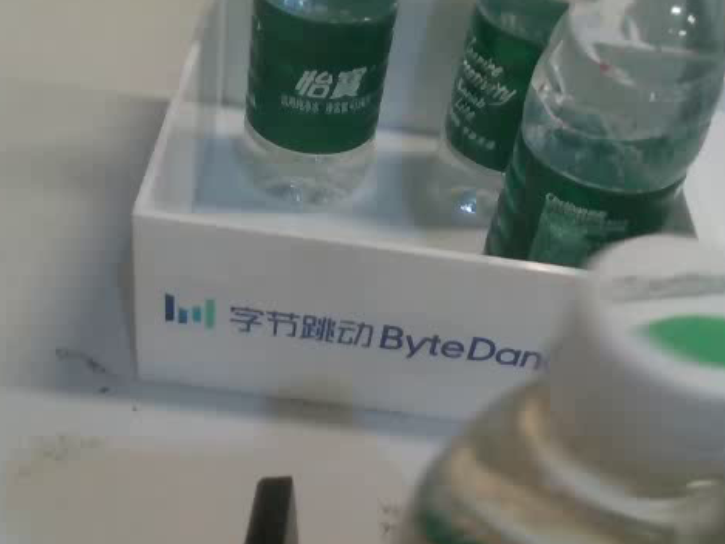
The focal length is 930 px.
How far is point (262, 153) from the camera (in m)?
0.418
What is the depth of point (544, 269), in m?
0.306
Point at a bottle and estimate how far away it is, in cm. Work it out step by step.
Pixel: (628, 74)
Edges: (531, 89), (703, 138)
Size in the image = √((703 − 531)² + (138 − 89)²) = 179 px
Actual size ≈ 5.7 cm
Depth = focal length × actual size / size in the image = 930 × 5.7 / 179 = 29.6 cm
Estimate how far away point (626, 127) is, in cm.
29.4
